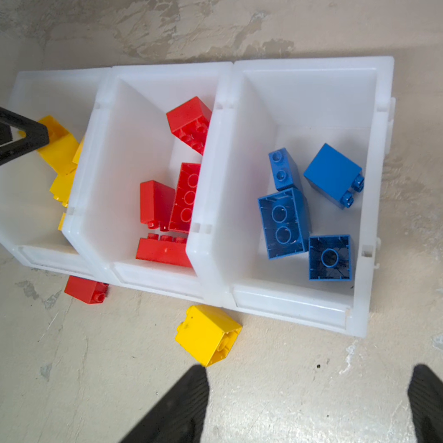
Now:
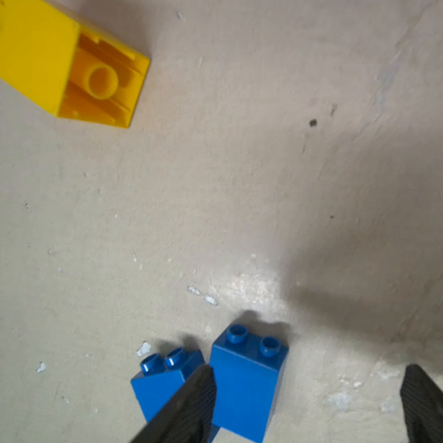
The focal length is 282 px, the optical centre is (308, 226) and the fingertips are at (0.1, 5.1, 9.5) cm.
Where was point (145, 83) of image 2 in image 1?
[237, 337]
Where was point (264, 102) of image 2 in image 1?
[296, 353]
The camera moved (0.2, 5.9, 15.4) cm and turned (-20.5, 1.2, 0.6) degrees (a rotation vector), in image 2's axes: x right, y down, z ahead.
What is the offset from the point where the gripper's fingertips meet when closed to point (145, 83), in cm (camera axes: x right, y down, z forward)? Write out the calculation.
Same point in image 1: (237, 337)
Lens distortion: small, but non-square pixels can throw off triangulation
Estimated depth ≈ 12.8 cm
Right of the camera ≈ -7.4 cm
Down from the camera ≈ -6.0 cm
Offset = (right, down, depth) - fingertips = (-7.4, -6.0, 12.8) - (0.1, 5.1, 9.5) = (-7.5, -11.1, 3.3) cm
Between the fingers? no
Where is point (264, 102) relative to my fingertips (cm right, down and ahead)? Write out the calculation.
Same point in image 1: (296, 353)
Lens distortion: small, but non-square pixels can throw off triangulation
Estimated depth ≈ 11.8 cm
Right of the camera ≈ -1.8 cm
Down from the camera ≈ -4.8 cm
Offset = (right, down, depth) - fingertips = (-1.8, -4.8, 11.8) - (0.1, 5.1, 9.5) = (-1.9, -9.9, 2.3) cm
Between the fingers? no
